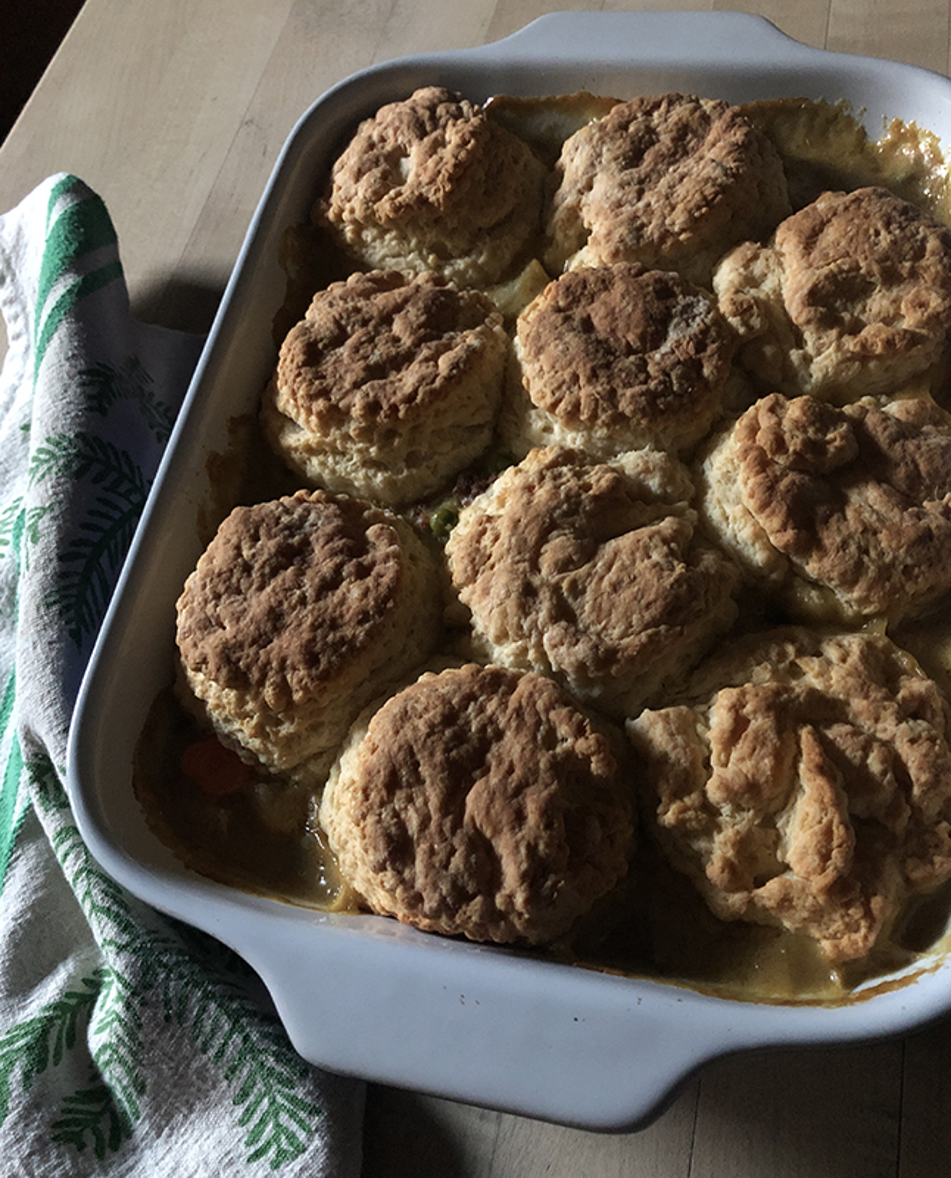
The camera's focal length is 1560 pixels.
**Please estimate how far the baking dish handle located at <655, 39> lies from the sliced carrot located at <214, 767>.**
Just about 254 mm.

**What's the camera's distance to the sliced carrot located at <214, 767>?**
It's roughly 413 mm from the lens.

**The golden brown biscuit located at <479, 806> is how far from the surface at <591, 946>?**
Roughly 48 mm in a straight line.

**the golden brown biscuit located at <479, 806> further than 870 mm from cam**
no

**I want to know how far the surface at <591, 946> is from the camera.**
It's about 385 mm away.

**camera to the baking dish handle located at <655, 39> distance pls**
That's 472 mm.

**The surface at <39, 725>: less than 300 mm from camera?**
no

